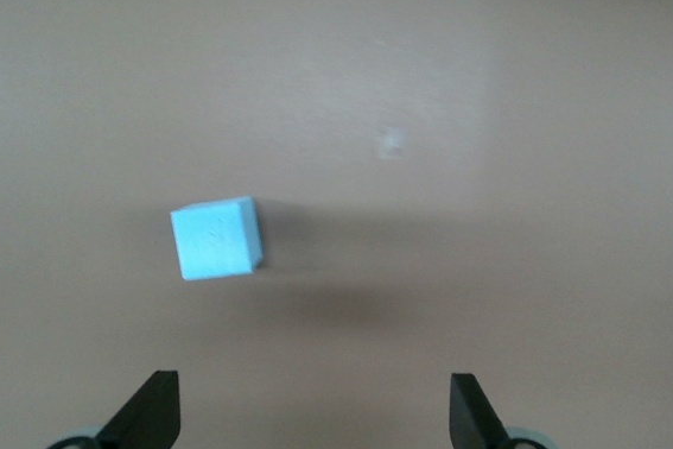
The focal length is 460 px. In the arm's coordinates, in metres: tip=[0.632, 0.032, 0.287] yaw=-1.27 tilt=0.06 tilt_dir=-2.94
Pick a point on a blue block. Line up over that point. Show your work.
Blue block: at (216, 233)
Where the gripper would land: (337, 227)
Offset right in the image ≈ -0.103 m
Offset up in the image ≈ 0.007 m
Image right, in the arm's axes = (cos(yaw), sin(yaw)) = (cos(-1.27), sin(-1.27)) = (0.296, -0.955)
Image up, in the arm's axes = (-sin(yaw), cos(yaw)) = (0.955, 0.296)
Move = offset right · image right + offset up · image up = -0.103 · (0.296, -0.955) + 0.007 · (0.955, 0.296) = (-0.024, 0.100) m
Goal = tip + move = (0.632, 0.032) + (-0.024, 0.100) = (0.608, 0.132) m
Length of the move = √((-0.024)² + 0.100²) = 0.103 m
Lined up to begin with (within 0.02 m)? 0.103 ≥ 0.02, so no
